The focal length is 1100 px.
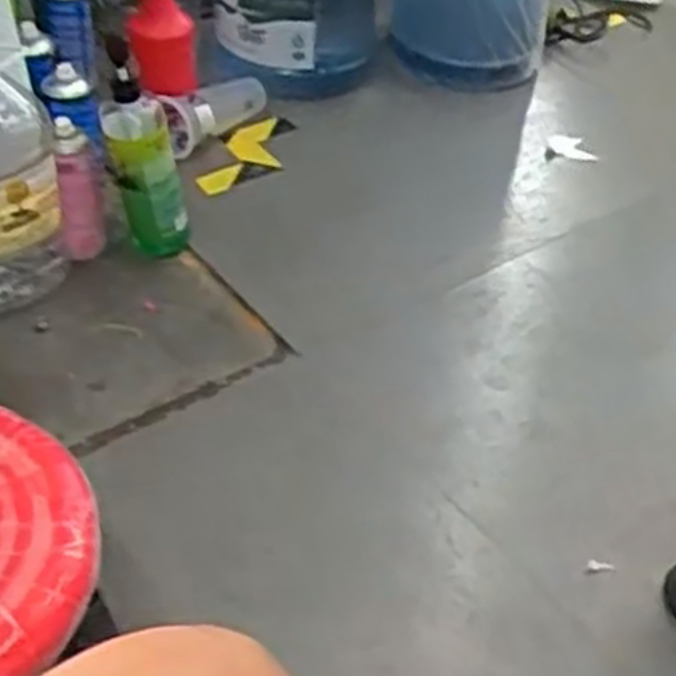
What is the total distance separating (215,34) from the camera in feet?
5.541

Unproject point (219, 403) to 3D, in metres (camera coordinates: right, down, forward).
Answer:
(-0.129, 0.073, 1.233)

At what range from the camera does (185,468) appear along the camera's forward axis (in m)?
1.164

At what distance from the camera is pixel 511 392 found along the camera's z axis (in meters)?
1.273

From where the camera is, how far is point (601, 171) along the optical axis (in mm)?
1596

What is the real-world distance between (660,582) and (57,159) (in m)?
0.813

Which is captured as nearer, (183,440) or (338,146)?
(183,440)

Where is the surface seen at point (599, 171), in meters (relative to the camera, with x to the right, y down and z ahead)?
(0.387, -0.247, 1.595)

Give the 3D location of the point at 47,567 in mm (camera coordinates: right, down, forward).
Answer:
(-223, 178, 879)

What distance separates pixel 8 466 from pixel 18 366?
0.340 meters

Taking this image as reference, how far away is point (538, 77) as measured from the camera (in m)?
1.747

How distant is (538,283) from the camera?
4.625 feet

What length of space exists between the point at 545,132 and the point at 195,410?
76.2 centimetres

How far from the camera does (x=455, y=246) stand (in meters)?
1.486

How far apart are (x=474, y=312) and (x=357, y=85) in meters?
0.533

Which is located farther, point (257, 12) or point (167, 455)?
point (257, 12)

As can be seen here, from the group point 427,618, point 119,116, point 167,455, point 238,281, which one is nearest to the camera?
point 427,618

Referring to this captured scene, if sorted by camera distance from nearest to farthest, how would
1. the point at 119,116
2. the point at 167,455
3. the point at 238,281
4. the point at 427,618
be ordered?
the point at 427,618, the point at 167,455, the point at 119,116, the point at 238,281

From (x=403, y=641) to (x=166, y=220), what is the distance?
0.626 meters

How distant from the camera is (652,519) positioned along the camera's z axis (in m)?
1.122

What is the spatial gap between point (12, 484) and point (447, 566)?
426 mm

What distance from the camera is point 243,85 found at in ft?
5.277
